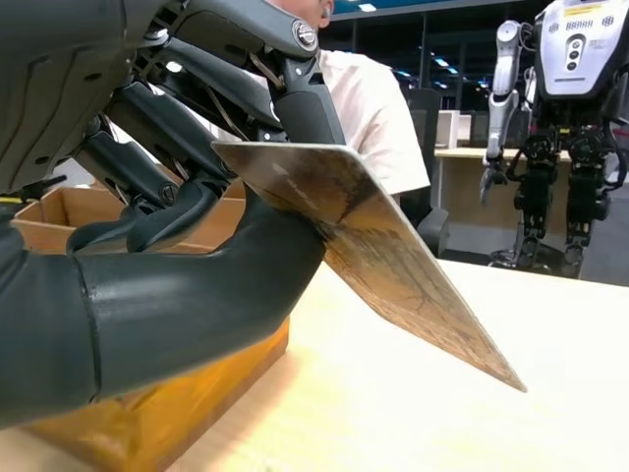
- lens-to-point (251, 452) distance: 0.23 m
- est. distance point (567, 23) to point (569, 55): 0.12 m
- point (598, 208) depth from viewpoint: 1.81 m
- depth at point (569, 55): 1.63 m
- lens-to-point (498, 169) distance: 2.01 m
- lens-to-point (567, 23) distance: 1.62 m
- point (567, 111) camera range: 1.73 m
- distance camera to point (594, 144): 1.69 m
